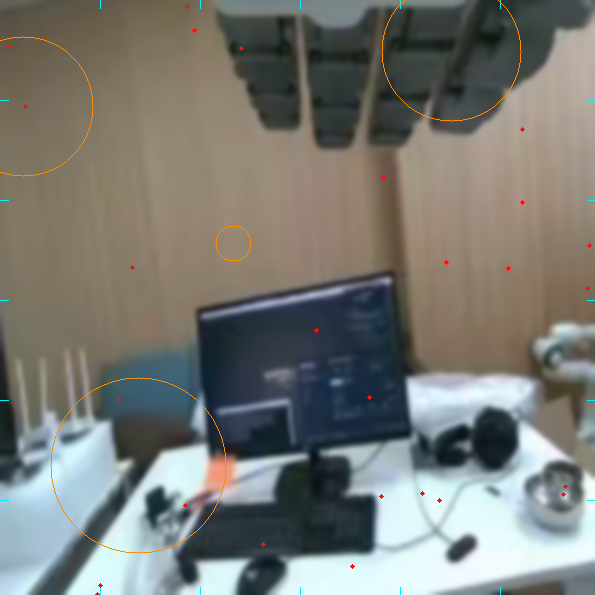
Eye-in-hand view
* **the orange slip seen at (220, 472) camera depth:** 109.0 centimetres
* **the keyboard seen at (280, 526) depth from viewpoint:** 94.5 centimetres
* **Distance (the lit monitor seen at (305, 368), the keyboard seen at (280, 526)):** 29.9 centimetres
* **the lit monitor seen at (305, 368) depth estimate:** 109.1 centimetres
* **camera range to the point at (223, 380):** 112.4 centimetres
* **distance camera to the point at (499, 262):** 258.9 centimetres
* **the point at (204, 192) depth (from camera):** 272.2 centimetres
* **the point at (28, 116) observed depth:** 276.8 centimetres
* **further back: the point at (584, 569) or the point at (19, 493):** The point at (19, 493)
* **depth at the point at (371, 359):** 106.5 centimetres
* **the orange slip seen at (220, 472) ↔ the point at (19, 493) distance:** 47.5 centimetres
